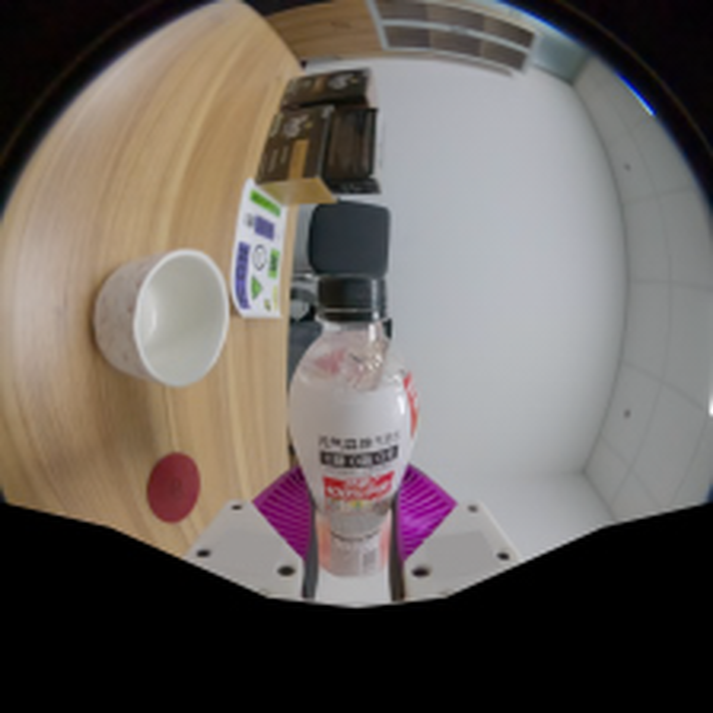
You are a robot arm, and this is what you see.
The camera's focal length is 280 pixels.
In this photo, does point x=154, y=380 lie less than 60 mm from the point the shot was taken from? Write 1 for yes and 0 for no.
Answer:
0
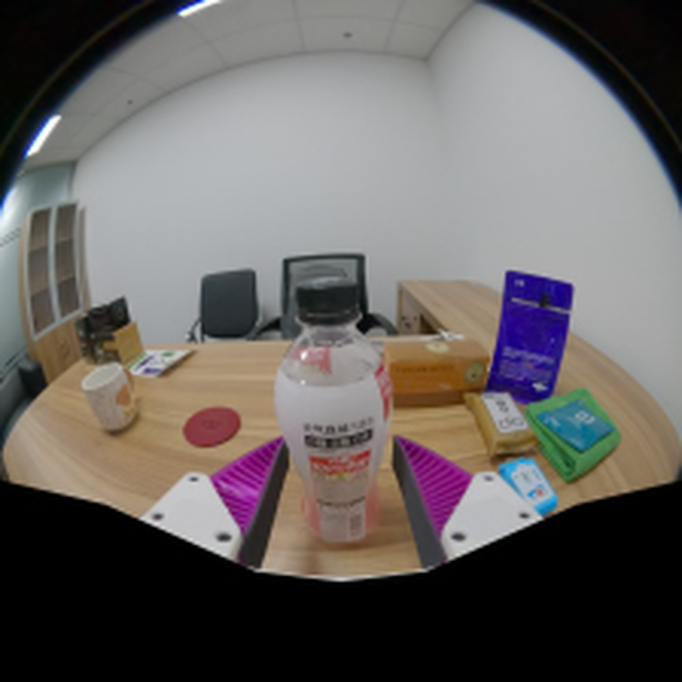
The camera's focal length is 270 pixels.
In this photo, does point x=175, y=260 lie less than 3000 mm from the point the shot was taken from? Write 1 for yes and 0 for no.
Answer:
1
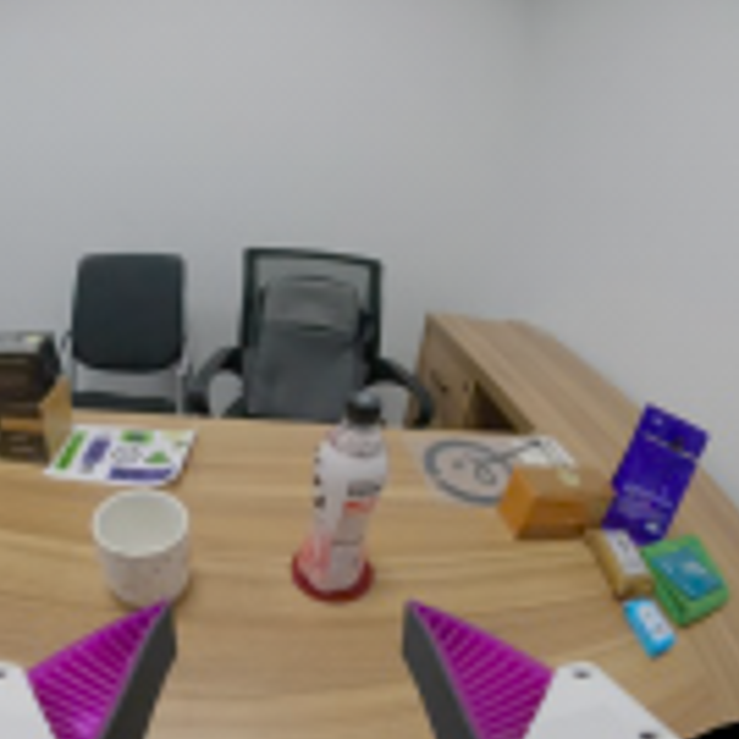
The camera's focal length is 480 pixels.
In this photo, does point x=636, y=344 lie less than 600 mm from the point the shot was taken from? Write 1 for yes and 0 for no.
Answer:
0
